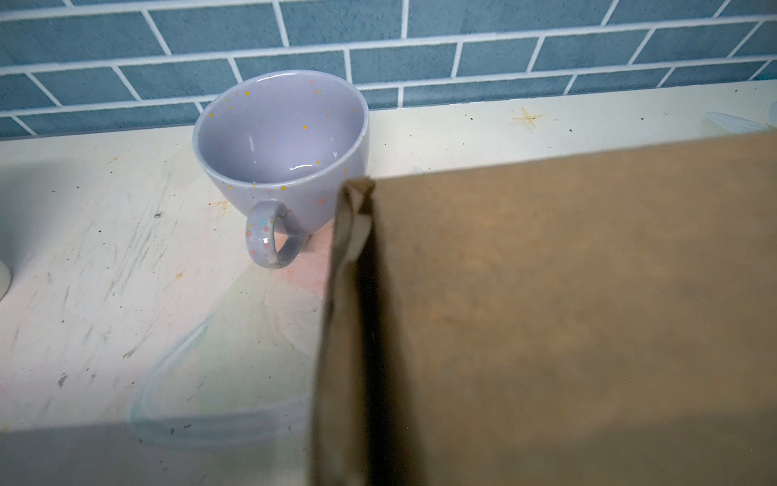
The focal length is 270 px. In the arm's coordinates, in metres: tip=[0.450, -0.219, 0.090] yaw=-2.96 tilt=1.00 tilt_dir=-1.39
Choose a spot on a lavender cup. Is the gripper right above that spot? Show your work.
Lavender cup: at (281, 135)
Where the gripper would land: (374, 429)
Gap right in the picture: about -0.083 m
Gap up in the picture: about 0.213 m
Picture right, in the arm's axes = (cos(yaw), sin(yaw)) = (cos(-2.96), sin(-2.96)) = (-0.984, -0.181)
Picture up, in the arm's axes = (-sin(yaw), cos(yaw)) = (0.181, -0.984)
Move = gap right * picture right + gap up * picture up = -0.083 * (-0.984, -0.181) + 0.213 * (0.181, -0.984) = (0.120, -0.195) m
Target = tip + move = (0.450, -0.219) + (0.120, -0.195) = (0.570, -0.414) m
Distance to move = sqrt(0.120^2 + (-0.195)^2) = 0.229 m
Lined up (within 0.02 m)? 0.229 >= 0.02, so no
